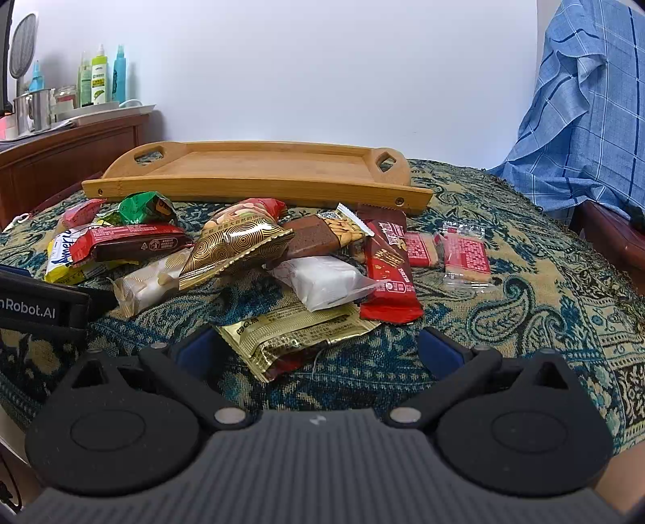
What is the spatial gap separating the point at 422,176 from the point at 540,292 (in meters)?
0.295

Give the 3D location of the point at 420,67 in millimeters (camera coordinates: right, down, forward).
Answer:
(247, -461, 599)

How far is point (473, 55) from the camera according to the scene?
561 mm

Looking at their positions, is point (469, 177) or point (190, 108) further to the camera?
point (190, 108)

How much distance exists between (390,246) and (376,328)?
5.8 centimetres

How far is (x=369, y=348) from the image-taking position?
0.479ft

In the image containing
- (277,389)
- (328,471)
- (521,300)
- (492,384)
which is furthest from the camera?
(521,300)

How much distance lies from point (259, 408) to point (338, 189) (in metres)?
0.199

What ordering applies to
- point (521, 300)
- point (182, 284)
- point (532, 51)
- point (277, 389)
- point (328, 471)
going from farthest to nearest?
point (532, 51) → point (521, 300) → point (182, 284) → point (277, 389) → point (328, 471)

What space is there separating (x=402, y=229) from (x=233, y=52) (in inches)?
27.53

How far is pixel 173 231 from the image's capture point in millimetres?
196

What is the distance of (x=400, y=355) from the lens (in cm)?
14.3

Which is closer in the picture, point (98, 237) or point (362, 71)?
point (98, 237)

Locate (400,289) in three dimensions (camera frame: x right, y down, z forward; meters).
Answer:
(0.046, 0.018, 0.163)

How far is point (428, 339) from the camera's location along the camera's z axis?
0.119 metres

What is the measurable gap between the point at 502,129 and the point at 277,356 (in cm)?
81.9

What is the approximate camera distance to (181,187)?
26.7 centimetres

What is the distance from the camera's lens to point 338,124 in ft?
2.264

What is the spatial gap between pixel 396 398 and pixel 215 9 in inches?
34.49

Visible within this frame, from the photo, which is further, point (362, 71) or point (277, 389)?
point (362, 71)

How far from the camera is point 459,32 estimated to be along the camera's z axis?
0.534 meters

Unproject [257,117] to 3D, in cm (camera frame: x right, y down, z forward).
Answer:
(-15.5, -35.2, 69.3)

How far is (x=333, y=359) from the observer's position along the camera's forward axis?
5.55 inches
